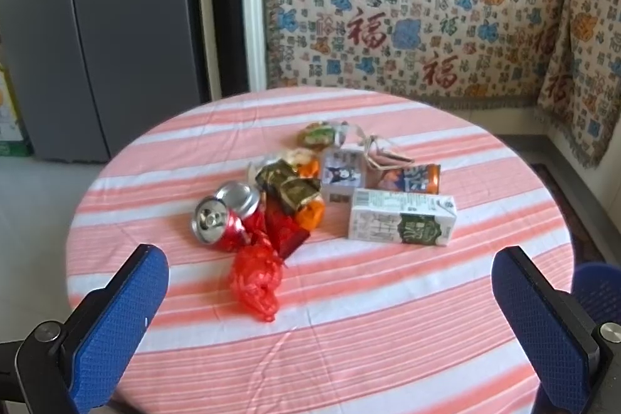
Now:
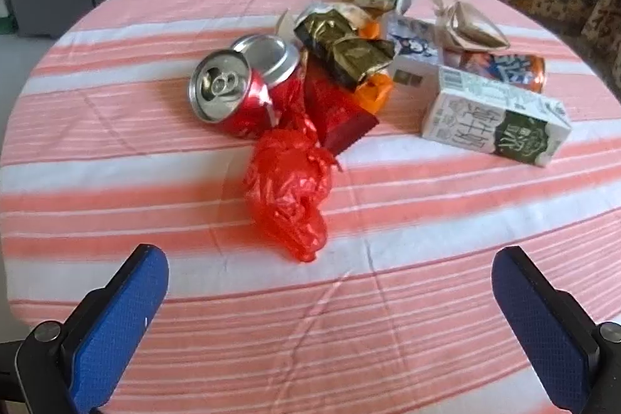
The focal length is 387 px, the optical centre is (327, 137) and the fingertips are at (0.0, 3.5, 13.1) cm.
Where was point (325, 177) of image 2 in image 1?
[276, 272]
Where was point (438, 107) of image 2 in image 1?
[353, 219]
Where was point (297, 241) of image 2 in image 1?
[259, 310]
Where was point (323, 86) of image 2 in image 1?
[277, 214]
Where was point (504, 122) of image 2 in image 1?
[402, 221]
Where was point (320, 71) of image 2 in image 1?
[274, 204]
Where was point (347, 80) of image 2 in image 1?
[290, 210]
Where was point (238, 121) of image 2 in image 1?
[225, 242]
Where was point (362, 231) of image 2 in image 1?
[304, 303]
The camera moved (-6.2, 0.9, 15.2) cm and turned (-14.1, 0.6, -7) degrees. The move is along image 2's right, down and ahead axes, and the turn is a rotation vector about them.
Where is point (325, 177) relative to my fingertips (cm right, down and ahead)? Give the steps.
Match in image 1: (276, 272)
Lens distortion: too large to triangulate
Estimated depth ≈ 22.4 cm
Right of the camera = (x - centre x) · depth / focal length = (325 - 327) · 22.4 / 387 = -0.1 cm
Down from the camera = (y - centre y) · depth / focal length = (177 - 137) · 22.4 / 387 = 2.3 cm
Offset = (right, down, depth) - fingertips = (-0.1, 2.3, 22.4) - (0.0, 3.5, 13.1) = (-0.1, -1.2, 9.3) cm
Between the fingers? no
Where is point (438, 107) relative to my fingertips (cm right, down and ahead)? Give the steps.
Match in image 1: (353, 219)
Lens distortion: small
Corrected for the turn = (353, 219) rotated by (14.1, -0.6, 7) degrees = (344, 125)
Disparity in x = 344 - 438 = -94 px
Pixels from centre = 344 - 327 = 17 px
Depth = (focal length · move right - pixels from centre · move ahead) / disparity = (387 · (-6.2) - 17 · 15.2) / (-94) = (-2399.4 - 258.4) / (-94) = -2657.8 / (-94) = 28.3 cm
Right of the camera ≈ 8.3 cm
Down from the camera ≈ -2.3 cm
Offset = (right, down, depth) - fingertips = (8.3, -2.3, 28.3) - (0.0, 3.5, 13.1) = (8.3, -5.8, 15.2) cm
Between the fingers? no
